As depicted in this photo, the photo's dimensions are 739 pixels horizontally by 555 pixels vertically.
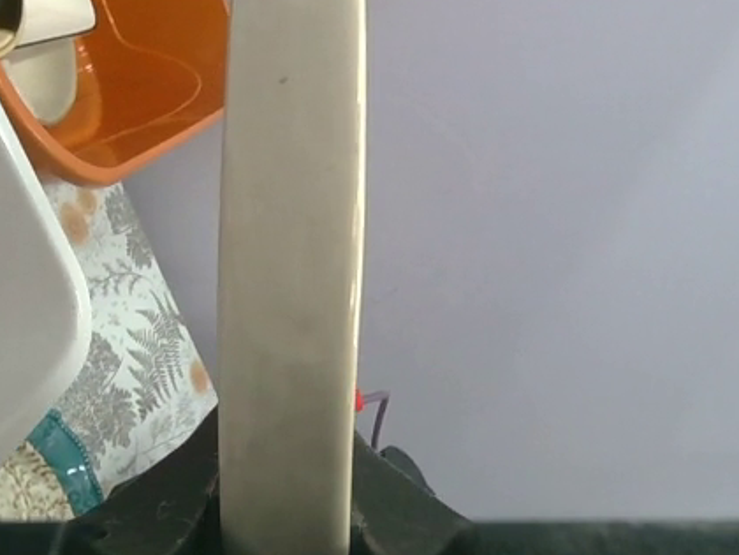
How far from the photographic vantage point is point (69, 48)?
20.65 inches

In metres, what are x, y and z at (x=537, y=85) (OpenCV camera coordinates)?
(0.153, -0.176, 0.669)

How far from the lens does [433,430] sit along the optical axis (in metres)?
0.833

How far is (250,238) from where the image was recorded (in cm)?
7.3

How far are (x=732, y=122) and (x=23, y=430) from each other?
2.134 feet

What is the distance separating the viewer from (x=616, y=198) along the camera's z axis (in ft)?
2.310

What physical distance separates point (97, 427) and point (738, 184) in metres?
0.621

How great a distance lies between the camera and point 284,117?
7.2 cm

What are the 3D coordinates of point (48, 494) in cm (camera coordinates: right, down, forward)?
(-22.1, 14.9, 44.6)

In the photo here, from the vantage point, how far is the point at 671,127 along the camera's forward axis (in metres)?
0.673

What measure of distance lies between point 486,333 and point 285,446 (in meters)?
0.716

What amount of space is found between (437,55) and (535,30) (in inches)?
3.47

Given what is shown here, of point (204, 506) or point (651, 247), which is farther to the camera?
point (651, 247)

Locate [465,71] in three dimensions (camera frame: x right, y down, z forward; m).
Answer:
(0.088, -0.191, 0.670)

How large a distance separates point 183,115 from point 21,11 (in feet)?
0.534

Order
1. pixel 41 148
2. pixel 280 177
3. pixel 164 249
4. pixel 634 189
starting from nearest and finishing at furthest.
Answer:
pixel 280 177 < pixel 41 148 < pixel 634 189 < pixel 164 249

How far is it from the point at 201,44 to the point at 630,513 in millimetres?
722

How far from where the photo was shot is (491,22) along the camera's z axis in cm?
65.1

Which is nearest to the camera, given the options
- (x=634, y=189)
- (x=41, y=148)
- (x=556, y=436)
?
(x=41, y=148)

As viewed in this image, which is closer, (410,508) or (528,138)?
(410,508)

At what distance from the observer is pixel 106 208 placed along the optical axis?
25.72 inches

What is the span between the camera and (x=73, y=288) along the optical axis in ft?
0.966

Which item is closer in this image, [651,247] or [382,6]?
[382,6]
